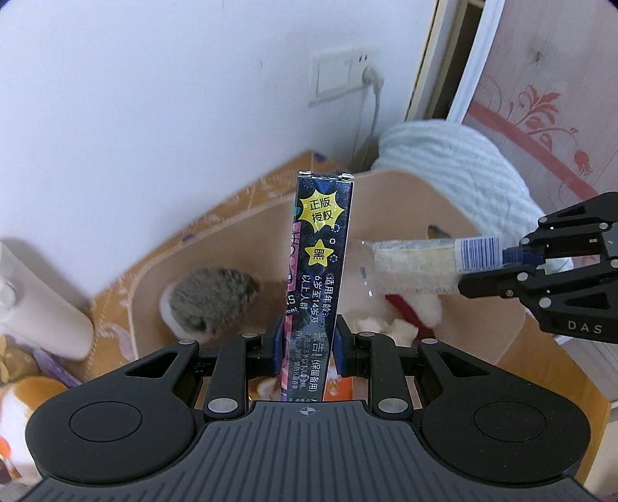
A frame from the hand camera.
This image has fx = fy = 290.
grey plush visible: true
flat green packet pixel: no flat green packet in this image
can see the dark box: true
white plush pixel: (420,312)
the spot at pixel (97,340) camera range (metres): 0.281
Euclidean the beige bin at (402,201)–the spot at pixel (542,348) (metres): 0.291
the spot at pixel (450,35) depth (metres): 0.493
